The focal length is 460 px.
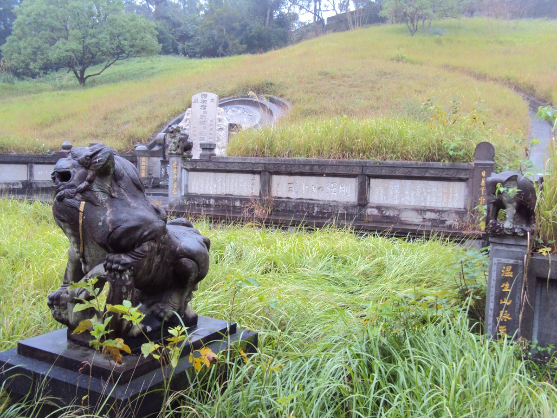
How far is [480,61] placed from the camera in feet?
85.9

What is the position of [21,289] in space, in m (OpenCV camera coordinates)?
(-1.99, 0.62, 3.57)

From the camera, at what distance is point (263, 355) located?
7.81ft

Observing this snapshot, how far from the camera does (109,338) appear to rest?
6.70 ft

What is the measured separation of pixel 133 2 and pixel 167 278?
6089 centimetres

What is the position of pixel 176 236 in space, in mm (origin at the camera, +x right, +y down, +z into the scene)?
(-511, 138, 2311)

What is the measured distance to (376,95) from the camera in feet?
64.5

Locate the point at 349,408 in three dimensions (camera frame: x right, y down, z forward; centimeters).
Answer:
(34, 95, 221)

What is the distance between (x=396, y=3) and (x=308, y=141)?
31786mm

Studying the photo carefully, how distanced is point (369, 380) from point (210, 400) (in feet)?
2.53

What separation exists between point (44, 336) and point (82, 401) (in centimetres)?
53

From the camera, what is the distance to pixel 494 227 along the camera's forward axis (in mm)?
3109

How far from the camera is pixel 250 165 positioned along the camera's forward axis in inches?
306

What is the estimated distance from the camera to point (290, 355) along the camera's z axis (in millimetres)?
2535

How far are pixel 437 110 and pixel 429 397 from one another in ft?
26.5

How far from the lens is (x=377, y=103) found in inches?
722

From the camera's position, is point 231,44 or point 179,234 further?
point 231,44

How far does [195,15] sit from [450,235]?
46.4 meters

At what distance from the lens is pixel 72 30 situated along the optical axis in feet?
105

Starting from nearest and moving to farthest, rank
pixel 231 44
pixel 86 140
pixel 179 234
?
pixel 179 234
pixel 86 140
pixel 231 44

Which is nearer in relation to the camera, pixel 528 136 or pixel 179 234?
pixel 179 234

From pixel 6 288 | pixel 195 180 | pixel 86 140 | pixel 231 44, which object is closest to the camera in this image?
pixel 6 288

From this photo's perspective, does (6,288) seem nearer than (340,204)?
Yes
